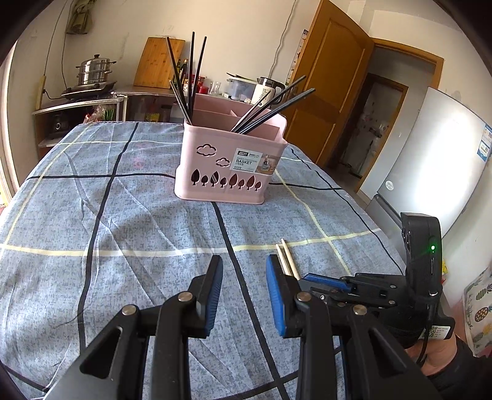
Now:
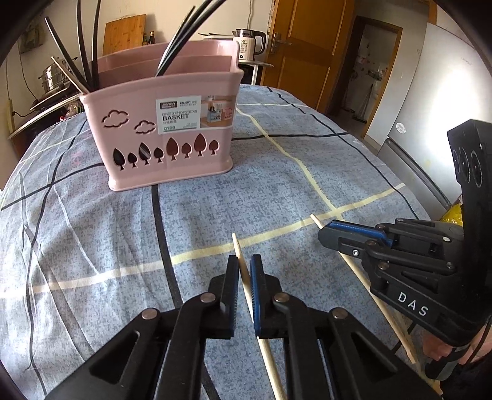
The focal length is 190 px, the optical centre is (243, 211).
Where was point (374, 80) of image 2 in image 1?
[374, 137]
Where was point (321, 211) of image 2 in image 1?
[318, 237]
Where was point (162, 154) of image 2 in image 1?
[225, 183]
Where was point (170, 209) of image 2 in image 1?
[229, 219]
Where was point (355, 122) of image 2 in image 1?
[350, 177]
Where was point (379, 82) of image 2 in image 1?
[379, 139]
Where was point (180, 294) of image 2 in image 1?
[240, 267]
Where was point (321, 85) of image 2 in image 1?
[324, 139]
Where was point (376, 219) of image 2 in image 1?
[354, 248]
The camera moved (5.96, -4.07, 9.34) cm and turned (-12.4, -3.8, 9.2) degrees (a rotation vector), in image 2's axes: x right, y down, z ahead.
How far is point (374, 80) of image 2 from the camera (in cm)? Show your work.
Same point in image 1: (374, 137)
Lens distortion: too large to triangulate
Depth ≈ 234.2 cm
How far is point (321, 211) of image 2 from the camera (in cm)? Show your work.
Same point in image 1: (318, 237)
Lens distortion: too large to triangulate
Depth ≈ 18.1 cm
